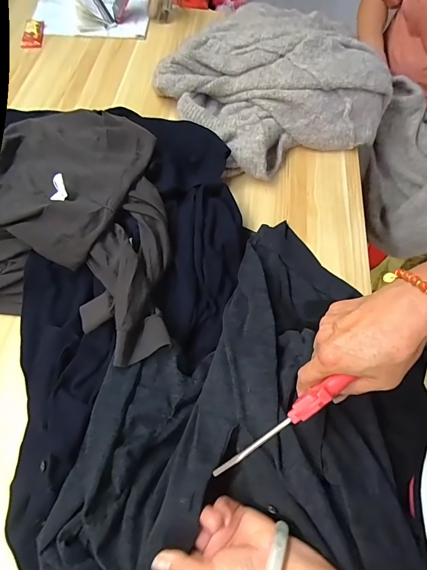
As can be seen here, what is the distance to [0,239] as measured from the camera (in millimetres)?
543

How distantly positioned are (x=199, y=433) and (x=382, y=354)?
0.744ft

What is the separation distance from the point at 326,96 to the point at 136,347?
1.966 ft

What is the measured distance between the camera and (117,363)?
448 millimetres

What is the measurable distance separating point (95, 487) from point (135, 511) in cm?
5.6

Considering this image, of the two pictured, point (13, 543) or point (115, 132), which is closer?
point (13, 543)

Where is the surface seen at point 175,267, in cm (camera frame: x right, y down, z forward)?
(-5.7, -2.6, 51.9)

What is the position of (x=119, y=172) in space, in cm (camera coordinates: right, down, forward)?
(-15.5, -18.6, 57.2)

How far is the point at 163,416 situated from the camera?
1.464ft

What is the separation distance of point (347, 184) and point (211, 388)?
19.54 inches

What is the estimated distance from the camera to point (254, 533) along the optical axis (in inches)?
13.08

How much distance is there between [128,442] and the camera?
1.386ft

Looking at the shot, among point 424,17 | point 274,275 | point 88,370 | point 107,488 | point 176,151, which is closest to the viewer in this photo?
point 107,488

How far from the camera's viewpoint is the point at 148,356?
0.468m

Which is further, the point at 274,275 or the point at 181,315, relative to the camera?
the point at 274,275

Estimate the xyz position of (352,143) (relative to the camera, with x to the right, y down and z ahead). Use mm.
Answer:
(290, -294, 720)

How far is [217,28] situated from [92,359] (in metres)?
0.736

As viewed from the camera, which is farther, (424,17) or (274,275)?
(424,17)

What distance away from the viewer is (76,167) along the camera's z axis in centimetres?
57.1

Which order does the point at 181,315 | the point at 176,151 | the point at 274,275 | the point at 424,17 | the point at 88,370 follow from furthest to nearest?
1. the point at 424,17
2. the point at 176,151
3. the point at 274,275
4. the point at 181,315
5. the point at 88,370

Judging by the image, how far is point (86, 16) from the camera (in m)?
0.858

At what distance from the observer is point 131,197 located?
1.737ft

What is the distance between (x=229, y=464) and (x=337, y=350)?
15.6cm
